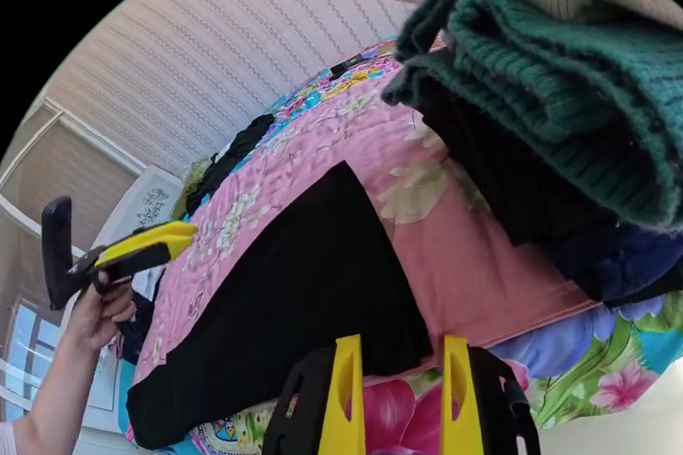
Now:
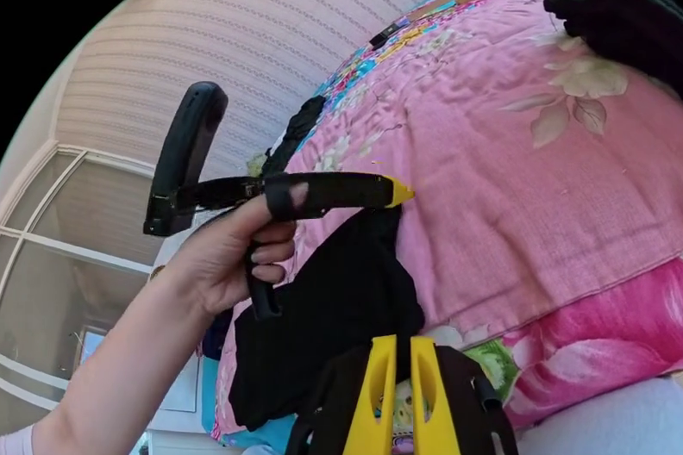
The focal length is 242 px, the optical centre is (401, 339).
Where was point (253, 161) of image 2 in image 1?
[199, 164]
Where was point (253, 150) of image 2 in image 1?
[204, 148]
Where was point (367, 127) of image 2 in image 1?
[272, 188]
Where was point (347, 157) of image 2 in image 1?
[251, 213]
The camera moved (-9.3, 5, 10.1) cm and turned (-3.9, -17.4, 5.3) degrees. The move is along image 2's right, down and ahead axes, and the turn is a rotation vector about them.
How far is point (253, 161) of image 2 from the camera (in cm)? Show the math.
Match in image 1: (199, 164)
Lens distortion: too large to triangulate
Depth ≈ 97.3 cm
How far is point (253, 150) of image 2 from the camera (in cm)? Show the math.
Match in image 1: (204, 148)
Lens distortion: too large to triangulate
Depth ≈ 125.4 cm
